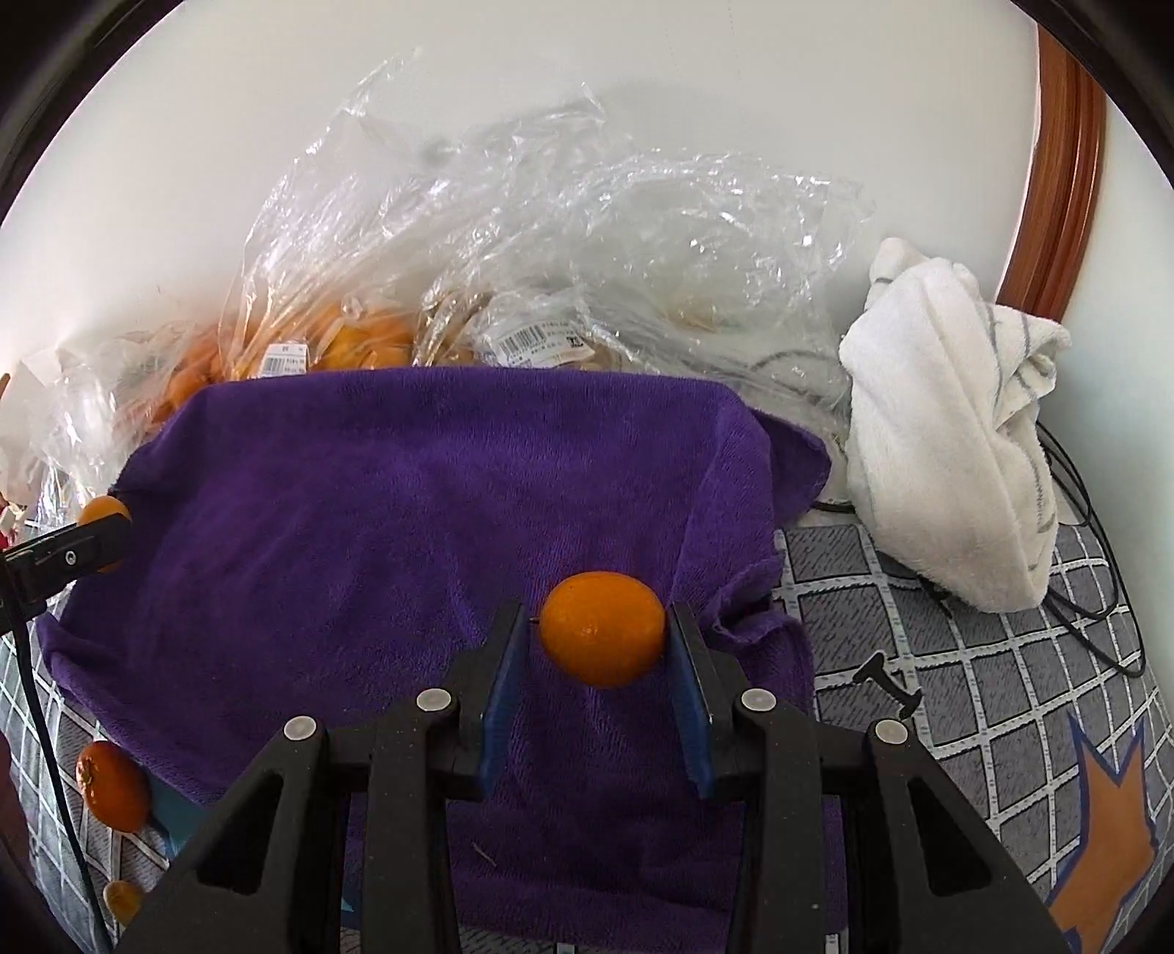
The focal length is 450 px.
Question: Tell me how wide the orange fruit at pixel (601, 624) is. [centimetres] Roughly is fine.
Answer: Roughly 3 centimetres

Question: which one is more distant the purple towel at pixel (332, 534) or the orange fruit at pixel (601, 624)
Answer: The purple towel

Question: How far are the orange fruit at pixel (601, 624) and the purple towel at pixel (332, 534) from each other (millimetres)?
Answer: Roughly 143 millimetres

